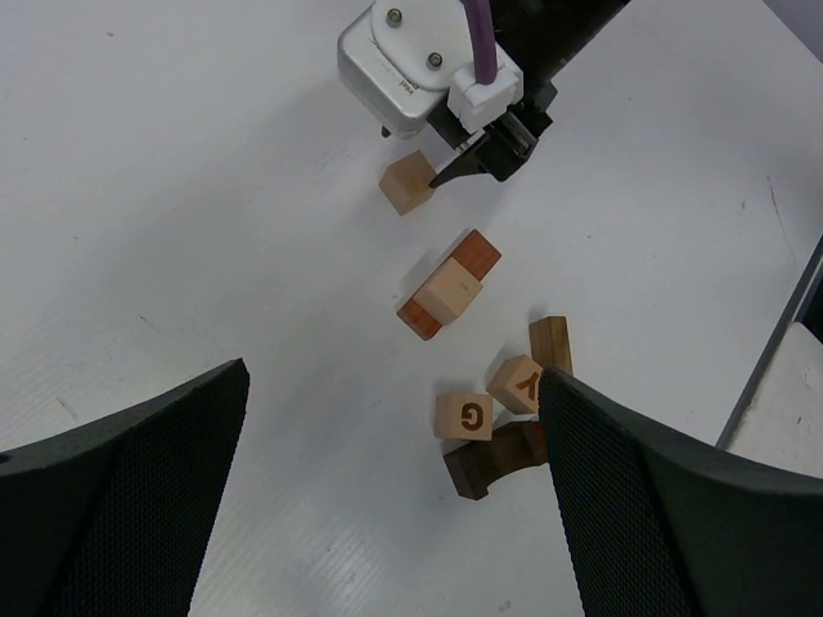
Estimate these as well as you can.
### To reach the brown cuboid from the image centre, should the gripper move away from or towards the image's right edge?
towards

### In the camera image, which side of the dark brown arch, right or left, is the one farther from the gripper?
right

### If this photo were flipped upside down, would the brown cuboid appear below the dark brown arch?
yes

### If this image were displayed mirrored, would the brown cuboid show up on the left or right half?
left

